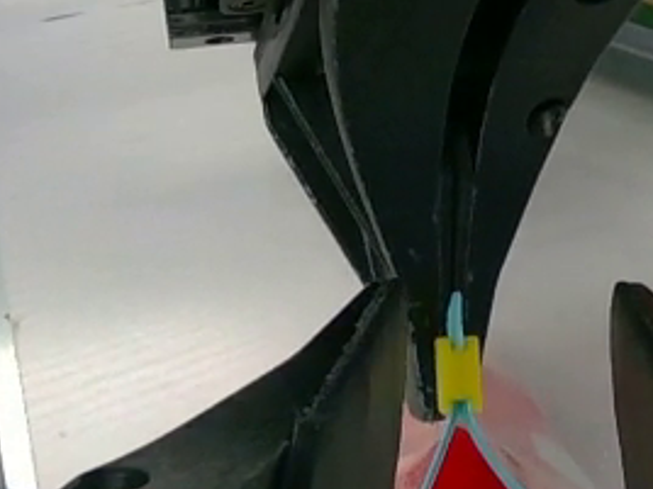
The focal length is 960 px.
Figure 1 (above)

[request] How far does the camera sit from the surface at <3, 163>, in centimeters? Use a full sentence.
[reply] From the viewpoint of this photo, the surface at <3, 163> is 44.0 cm away.
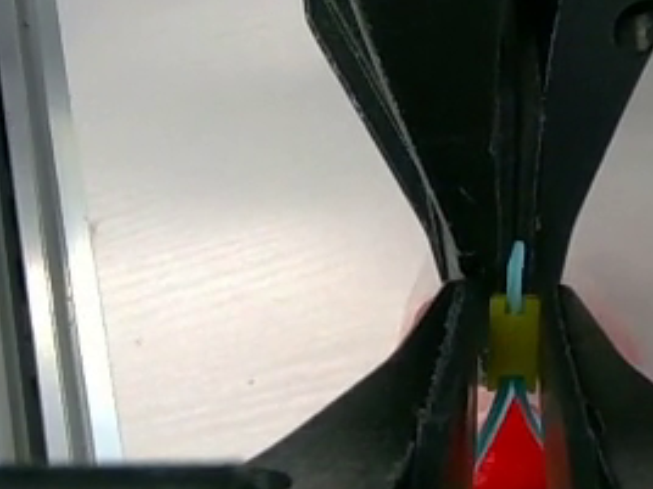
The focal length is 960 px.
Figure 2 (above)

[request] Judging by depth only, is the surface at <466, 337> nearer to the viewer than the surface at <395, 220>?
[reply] yes
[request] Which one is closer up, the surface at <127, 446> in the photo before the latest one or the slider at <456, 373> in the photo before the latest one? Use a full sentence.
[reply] Looking at the surface at <127, 446> in the photo before the latest one and the slider at <456, 373> in the photo before the latest one, what sits nearer the lens is the slider at <456, 373> in the photo before the latest one.
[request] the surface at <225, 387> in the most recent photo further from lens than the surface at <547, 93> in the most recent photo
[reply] yes
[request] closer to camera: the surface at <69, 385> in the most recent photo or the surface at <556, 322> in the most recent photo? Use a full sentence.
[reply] In the depth comparison of the surface at <69, 385> in the most recent photo and the surface at <556, 322> in the most recent photo, the closer one is the surface at <556, 322> in the most recent photo.
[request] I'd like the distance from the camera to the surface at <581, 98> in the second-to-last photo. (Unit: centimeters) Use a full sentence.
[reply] From the look of it, the surface at <581, 98> in the second-to-last photo is 42.0 cm from the camera.
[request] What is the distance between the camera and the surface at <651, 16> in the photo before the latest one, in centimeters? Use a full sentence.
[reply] The depth of the surface at <651, 16> in the photo before the latest one is 37.9 cm.
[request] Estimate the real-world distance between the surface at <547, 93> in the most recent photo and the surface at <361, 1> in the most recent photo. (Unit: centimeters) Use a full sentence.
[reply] The straight-line distance between the surface at <547, 93> in the most recent photo and the surface at <361, 1> in the most recent photo is 3.1 cm.
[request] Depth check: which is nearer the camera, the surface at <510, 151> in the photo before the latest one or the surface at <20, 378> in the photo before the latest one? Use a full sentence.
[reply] In the comparison between the surface at <510, 151> in the photo before the latest one and the surface at <20, 378> in the photo before the latest one, the closer to the camera is the surface at <510, 151> in the photo before the latest one.
